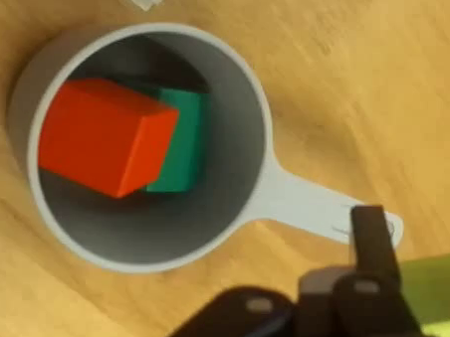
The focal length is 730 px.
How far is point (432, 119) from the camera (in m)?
0.397
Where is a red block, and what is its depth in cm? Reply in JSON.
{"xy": [107, 123], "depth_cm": 23.2}
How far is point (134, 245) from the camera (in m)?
0.264
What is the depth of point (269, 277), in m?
0.363
